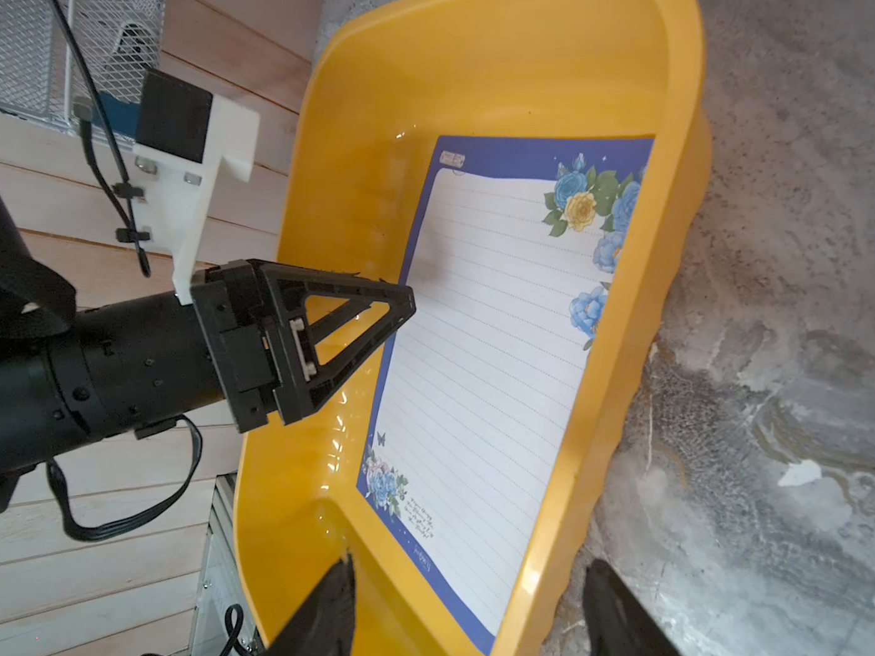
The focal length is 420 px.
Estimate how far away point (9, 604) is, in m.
0.47
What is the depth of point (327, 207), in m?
0.28
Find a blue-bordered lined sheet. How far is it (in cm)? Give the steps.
Position in the image: (526, 204)
Endpoints: (419, 568), (546, 139)
Size in pixels = √((546 - 419)² + (568 - 139)²) = 447 px
Actual size ≈ 24.3 cm
Depth = focal length · actual size / size in pixels = 420 · 24.3 / 447 = 22.8 cm
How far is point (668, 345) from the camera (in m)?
0.17
